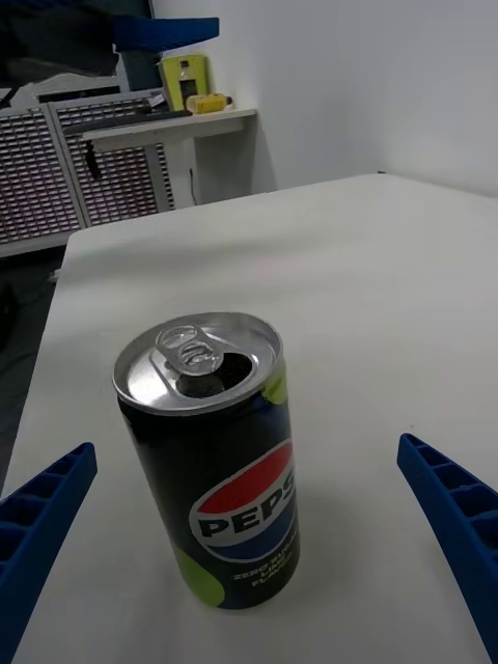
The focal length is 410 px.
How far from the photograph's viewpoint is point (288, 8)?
40.31 inches

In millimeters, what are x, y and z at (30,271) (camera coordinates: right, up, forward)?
(-1593, 475, 3012)

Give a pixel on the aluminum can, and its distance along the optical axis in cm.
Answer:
(214, 467), 11.3 cm

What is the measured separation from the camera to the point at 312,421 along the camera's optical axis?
0.783 feet

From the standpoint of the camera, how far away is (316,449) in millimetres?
220

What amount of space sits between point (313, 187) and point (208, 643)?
29.31 inches

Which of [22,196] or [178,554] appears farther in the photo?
[22,196]

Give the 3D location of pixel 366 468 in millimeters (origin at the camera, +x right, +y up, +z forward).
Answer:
(62, -68, 206)

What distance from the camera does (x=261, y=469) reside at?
12.2 cm

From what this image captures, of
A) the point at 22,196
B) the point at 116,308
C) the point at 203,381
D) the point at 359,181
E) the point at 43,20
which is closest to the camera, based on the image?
the point at 203,381

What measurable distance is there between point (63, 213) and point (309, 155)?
2.562 metres

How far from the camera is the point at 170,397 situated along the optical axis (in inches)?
4.30

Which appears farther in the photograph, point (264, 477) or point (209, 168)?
point (209, 168)

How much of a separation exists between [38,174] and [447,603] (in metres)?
3.449

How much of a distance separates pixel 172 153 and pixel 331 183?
234.4 cm

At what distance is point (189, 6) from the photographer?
1.897 meters

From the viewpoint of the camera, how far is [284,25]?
106.3 cm

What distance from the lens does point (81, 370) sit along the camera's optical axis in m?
0.316
